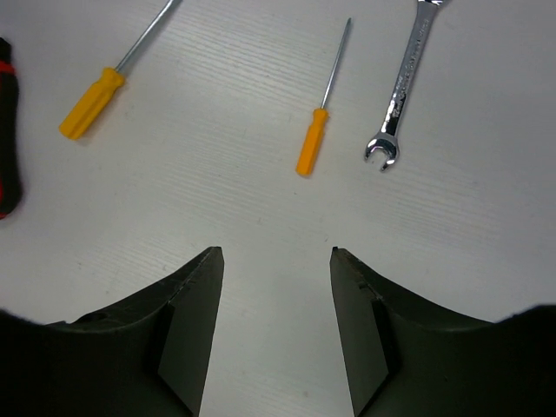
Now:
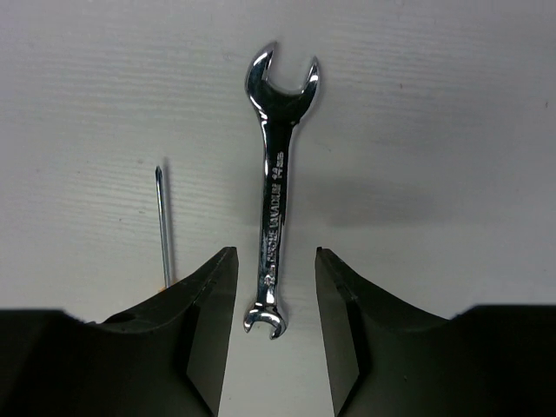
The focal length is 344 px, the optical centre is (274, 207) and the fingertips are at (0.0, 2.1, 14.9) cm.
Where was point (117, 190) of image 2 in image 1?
[315, 36]
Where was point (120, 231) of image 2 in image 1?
[304, 63]
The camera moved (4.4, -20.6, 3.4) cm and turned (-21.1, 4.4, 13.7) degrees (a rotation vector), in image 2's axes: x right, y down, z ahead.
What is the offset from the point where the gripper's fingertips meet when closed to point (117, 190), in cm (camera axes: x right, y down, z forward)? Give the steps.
In image 1: (315, 36)
Lens distortion: small
Without the rotation = (315, 36) rotated by (21.1, -4.4, -13.7) degrees = (224, -171)
Parallax in y = -171 − 190 = -361 px
Pixels from centre = -171 − 207 = -378 px
Depth = (focal length × move down − pixels from centre × move ahead) ÷ parallax = (344 × (-20.6) − (-378) × 3.4) ÷ (-361) = (-7086.4 − (-1285.2)) ÷ (-361) = -5801.2 ÷ (-361) = 16.1 cm
Right of the camera = (x − centre x) × depth ÷ focal length = (117 − 274) × 16.1 ÷ 344 = -7.3 cm
Down from the camera = (y − centre y) × depth ÷ focal length = (190 − 207) × 16.1 ÷ 344 = -0.8 cm
From the fingertips = (right, down, depth) − fingertips = (-7.3, -0.8, 16.1) − (0.0, 2.1, 14.9) = (-7.3, -2.9, 1.2) cm
If I closed now, would that point be between the fingertips? no
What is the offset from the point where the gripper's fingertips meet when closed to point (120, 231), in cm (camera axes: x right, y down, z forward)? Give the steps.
In image 1: (304, 63)
Lens distortion: small
Without the rotation = (304, 63) rotated by (21.1, -4.4, -13.7) degrees = (219, -123)
Parallax in y = -123 − 231 = -354 px
Pixels from centre = -123 − 207 = -330 px
Depth = (focal length × move down − pixels from centre × move ahead) ÷ parallax = (344 × (-20.6) − (-330) × 3.4) ÷ (-354) = (-7086.4 − (-1122)) ÷ (-354) = -5964.4 ÷ (-354) = 16.8 cm
Right of the camera = (x − centre x) × depth ÷ focal length = (120 − 274) × 16.8 ÷ 344 = -7.5 cm
Down from the camera = (y − centre y) × depth ÷ focal length = (231 − 207) × 16.8 ÷ 344 = 1.2 cm
From the fingertips = (right, down, depth) − fingertips = (-7.5, 1.2, 16.8) − (0.0, 2.1, 14.9) = (-7.5, -0.9, 1.9) cm
If I closed now, would that point be between the fingertips? no
